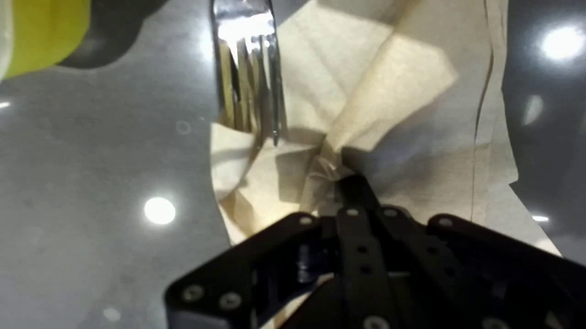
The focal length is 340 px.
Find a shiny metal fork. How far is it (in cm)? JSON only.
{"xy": [247, 46], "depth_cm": 14.6}
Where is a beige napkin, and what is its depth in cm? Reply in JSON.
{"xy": [393, 63], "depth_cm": 14.4}
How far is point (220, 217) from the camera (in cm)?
18.4
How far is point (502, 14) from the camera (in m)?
0.137
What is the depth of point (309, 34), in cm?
14.3
